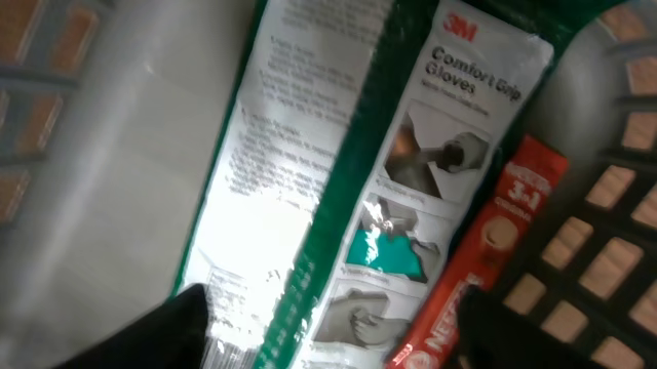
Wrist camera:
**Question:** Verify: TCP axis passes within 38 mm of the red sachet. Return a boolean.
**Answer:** false

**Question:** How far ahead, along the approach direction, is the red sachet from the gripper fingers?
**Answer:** 73 mm

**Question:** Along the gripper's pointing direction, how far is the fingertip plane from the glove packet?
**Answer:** 78 mm

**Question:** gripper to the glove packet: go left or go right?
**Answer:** right

